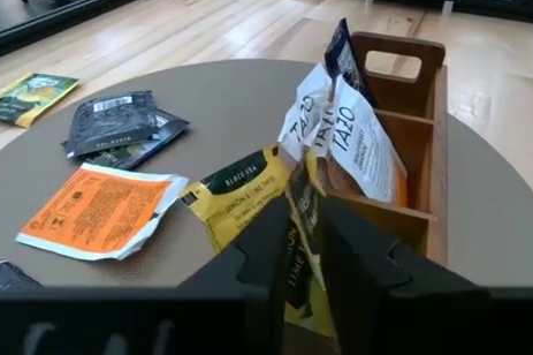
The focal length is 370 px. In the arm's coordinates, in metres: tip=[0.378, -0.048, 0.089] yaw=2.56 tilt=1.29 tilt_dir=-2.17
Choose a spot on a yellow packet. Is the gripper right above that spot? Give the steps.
Yellow packet: pixel (304, 269)
Spot straight below the gripper: (299, 250)
Gap right in the picture ≈ 0.002 m
Gap up in the picture ≈ -0.005 m
Picture right, in the arm's axes = (cos(yaw), sin(yaw)) = (cos(2.56), sin(2.56)) = (-0.836, 0.549)
Picture up, in the arm's axes = (-sin(yaw), cos(yaw)) = (-0.549, -0.836)
Move = gap right × picture right + gap up × picture up = 0.002 × (-0.836, 0.549) + (-0.005) × (-0.549, -0.836) = (0.001, 0.005) m
Target = tip + move = (0.378, -0.048) + (0.001, 0.005) = (0.379, -0.043) m
Distance to move = √(0.001² + 0.005²) = 0.005 m
Lined up (within 0.02 m)? 0.005 < 0.02, so yes
